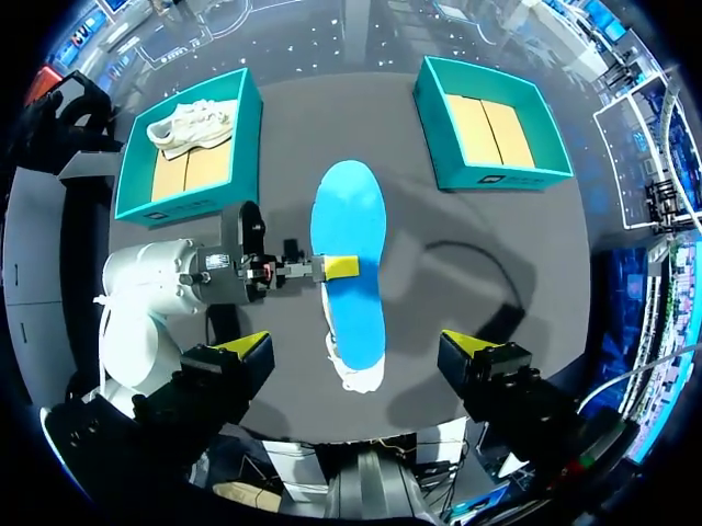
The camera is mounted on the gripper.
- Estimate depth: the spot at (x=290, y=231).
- From the viewpoint of this photo, the spot at (x=290, y=231) is 478 mm away.
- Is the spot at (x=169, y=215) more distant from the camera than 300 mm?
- yes
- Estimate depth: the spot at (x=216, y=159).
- In this image, the depth of the spot at (x=216, y=159) is roughly 472 mm.
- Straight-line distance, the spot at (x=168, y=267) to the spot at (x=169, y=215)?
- The real-world distance between the spot at (x=168, y=267) and the spot at (x=169, y=215) is approximately 333 mm.
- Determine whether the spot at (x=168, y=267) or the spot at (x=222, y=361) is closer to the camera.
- In this photo, of the spot at (x=168, y=267) and the spot at (x=222, y=361), the one closer to the camera is the spot at (x=222, y=361).
